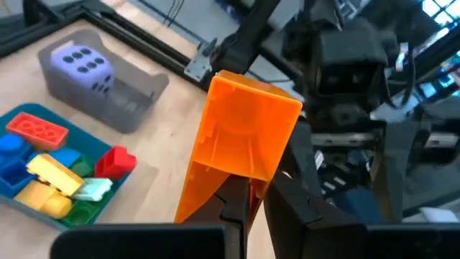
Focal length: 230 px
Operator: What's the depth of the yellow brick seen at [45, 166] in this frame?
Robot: approx. 30.1 centimetres
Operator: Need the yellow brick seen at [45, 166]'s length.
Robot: approx. 6.5 centimetres
